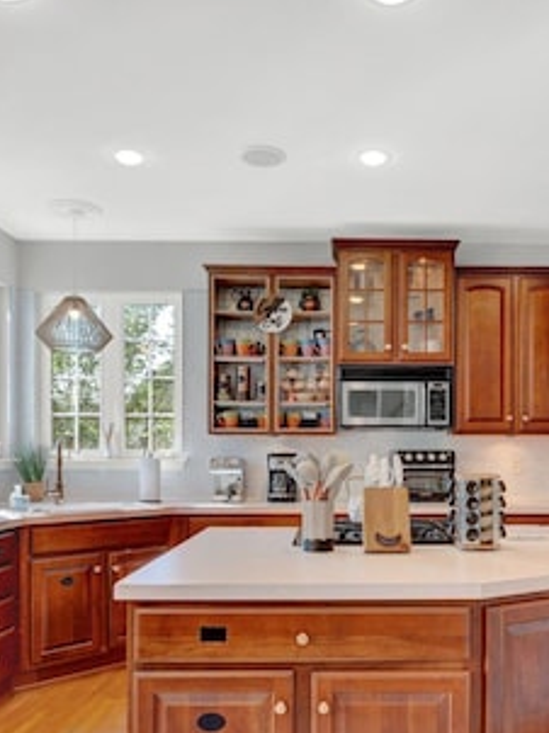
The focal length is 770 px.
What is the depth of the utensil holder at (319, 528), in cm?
245.9
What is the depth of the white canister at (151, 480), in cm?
496.5
